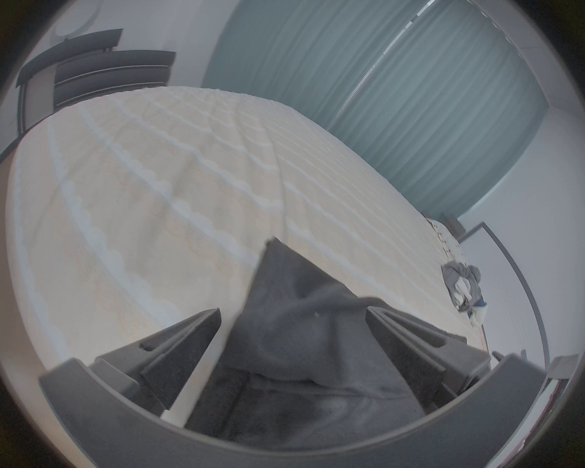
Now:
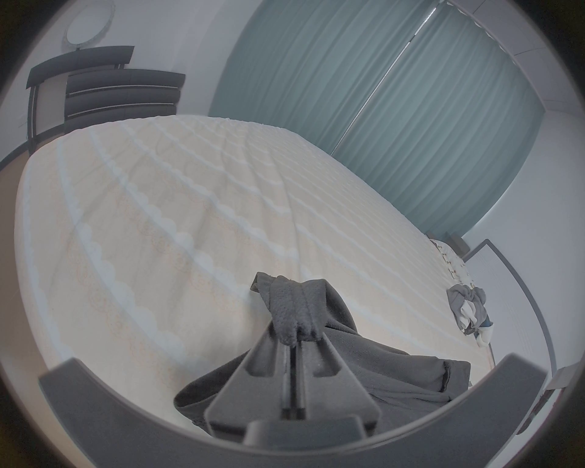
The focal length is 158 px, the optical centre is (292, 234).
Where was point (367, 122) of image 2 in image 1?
[364, 97]
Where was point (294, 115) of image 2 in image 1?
[289, 89]
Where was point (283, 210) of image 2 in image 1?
[270, 168]
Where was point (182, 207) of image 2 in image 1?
[164, 161]
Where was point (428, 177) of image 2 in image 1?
[426, 156]
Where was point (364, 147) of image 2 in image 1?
[361, 123]
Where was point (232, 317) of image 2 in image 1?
[207, 261]
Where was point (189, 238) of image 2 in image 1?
[168, 186]
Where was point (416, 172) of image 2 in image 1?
[414, 151]
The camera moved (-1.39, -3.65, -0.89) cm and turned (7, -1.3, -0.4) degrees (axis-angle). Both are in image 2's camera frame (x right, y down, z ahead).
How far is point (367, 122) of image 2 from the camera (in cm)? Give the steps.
Match in image 1: (364, 97)
Lens distortion: too large to triangulate
Depth by eye ≈ 114.1 cm
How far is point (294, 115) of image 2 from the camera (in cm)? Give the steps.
Match in image 1: (289, 89)
Lens distortion: too large to triangulate
Depth by eye ≈ 132.8 cm
